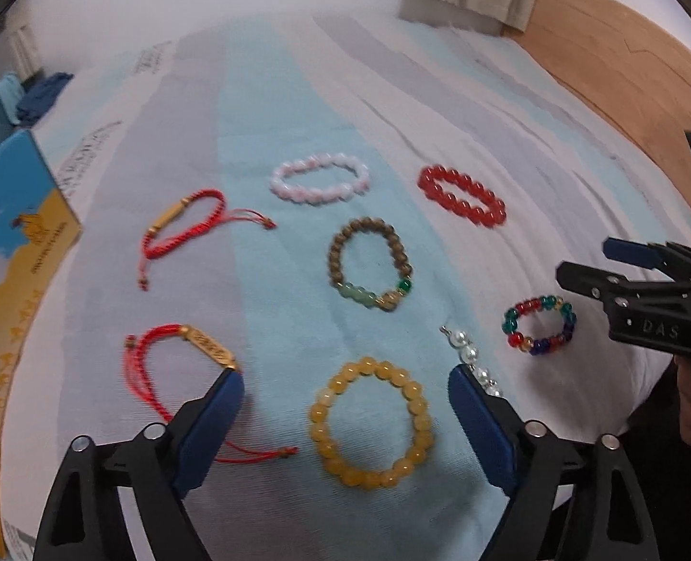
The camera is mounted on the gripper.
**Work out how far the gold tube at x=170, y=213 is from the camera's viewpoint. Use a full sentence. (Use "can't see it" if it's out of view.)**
From where the picture was taken, the gold tube at x=170, y=213 is about 7.6 inches away.

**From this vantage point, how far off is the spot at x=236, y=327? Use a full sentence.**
The spot at x=236, y=327 sits 6.2 inches from the camera.

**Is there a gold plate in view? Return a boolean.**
True

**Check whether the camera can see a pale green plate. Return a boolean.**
False

